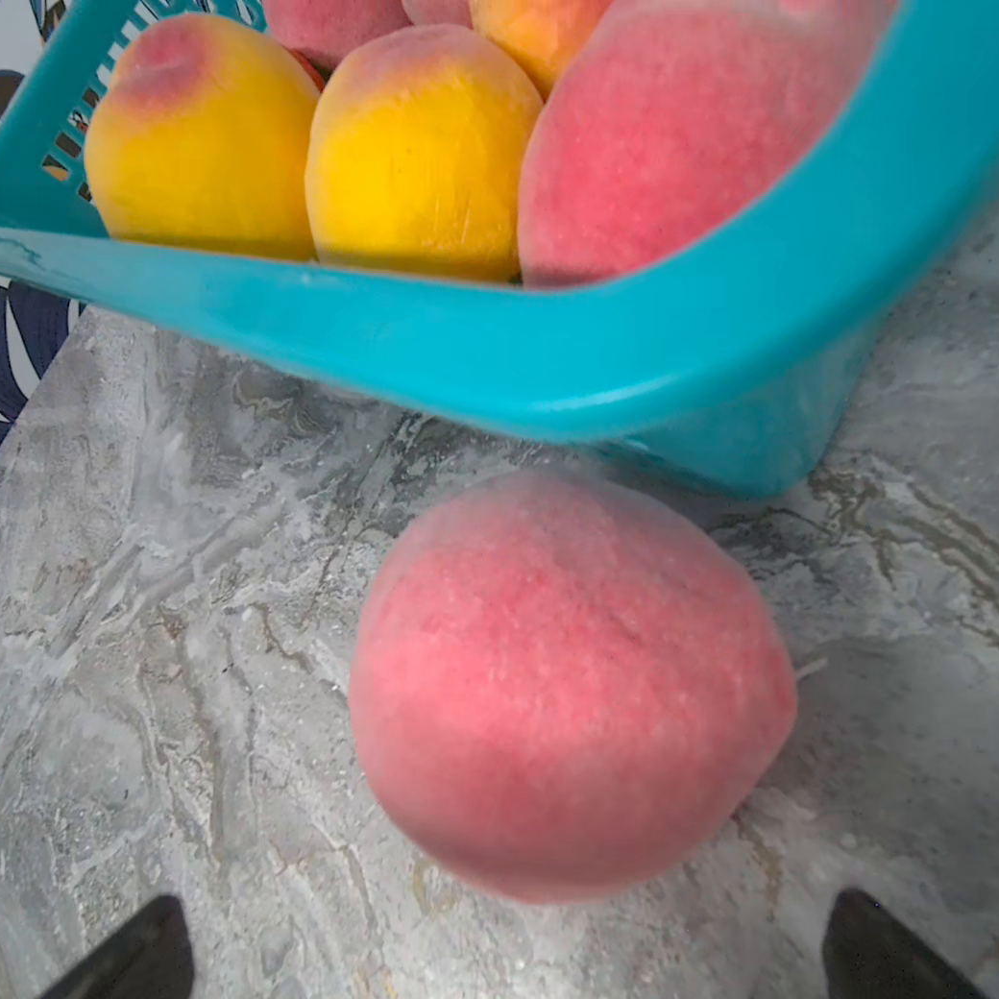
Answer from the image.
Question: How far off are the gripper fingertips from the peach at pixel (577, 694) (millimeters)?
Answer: 35 millimeters

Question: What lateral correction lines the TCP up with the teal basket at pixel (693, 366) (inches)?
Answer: 0.5 inches to the right

